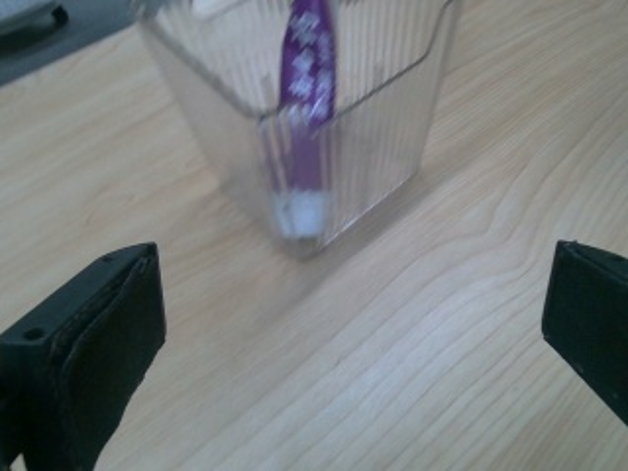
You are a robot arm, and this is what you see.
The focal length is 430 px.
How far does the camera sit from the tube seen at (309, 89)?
7.7 in

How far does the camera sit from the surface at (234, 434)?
7.2 in

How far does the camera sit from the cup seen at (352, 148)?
7.3 in

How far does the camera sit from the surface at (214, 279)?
8.9 in

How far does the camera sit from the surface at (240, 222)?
9.7 in

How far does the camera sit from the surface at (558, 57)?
12.1 in

